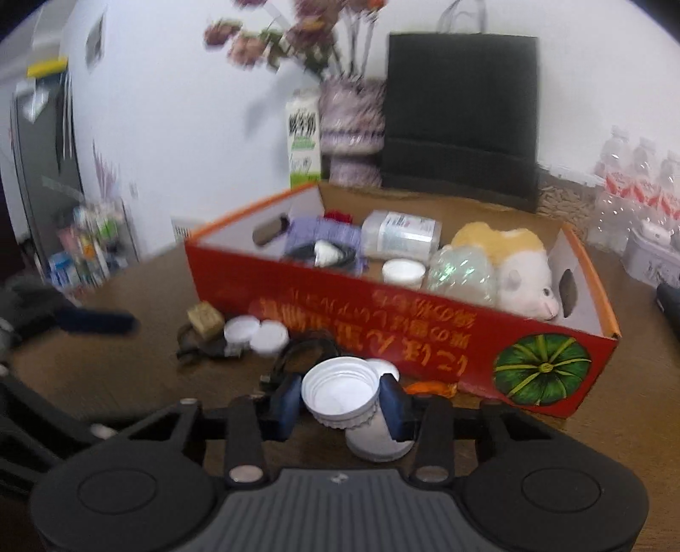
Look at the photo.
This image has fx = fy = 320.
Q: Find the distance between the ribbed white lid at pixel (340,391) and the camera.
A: 13.9 cm
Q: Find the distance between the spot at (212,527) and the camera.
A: 4.0 cm
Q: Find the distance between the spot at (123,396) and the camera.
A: 19.3 cm
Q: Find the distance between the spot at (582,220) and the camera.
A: 37.0 cm
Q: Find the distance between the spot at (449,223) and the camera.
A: 34.9 cm
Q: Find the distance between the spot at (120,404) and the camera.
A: 18.7 cm
